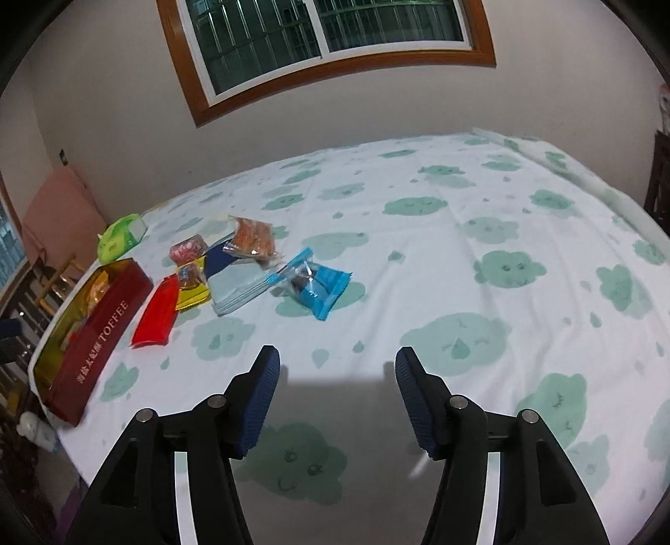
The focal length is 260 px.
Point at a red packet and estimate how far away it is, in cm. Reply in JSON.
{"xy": [157, 322], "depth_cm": 21.2}
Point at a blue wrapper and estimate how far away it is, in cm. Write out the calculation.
Location: (315, 284)
Edges: (286, 265), (337, 298)
Span in the image = √((337 − 286)² + (298 − 265)²) = 61 px
Actual span ≈ 4.8 cm
Distance = focal length × actual span ÷ span in the image = 260 × 4.8 ÷ 61 = 20.5 cm
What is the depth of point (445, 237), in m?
0.220
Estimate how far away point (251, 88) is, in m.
0.953
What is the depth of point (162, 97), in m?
0.952
